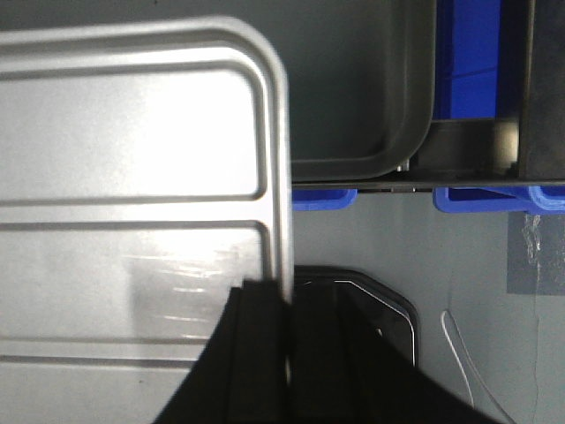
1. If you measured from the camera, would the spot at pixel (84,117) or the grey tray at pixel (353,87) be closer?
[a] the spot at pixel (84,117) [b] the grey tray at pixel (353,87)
[a]
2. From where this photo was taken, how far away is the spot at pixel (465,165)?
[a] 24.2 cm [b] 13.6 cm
[a]
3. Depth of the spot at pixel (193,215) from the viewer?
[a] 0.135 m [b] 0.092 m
[a]
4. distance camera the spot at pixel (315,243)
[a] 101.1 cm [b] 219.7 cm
[a]
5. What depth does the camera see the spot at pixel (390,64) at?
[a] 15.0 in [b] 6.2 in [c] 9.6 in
[c]
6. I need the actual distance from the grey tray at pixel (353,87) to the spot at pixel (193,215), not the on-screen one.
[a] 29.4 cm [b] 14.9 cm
[b]
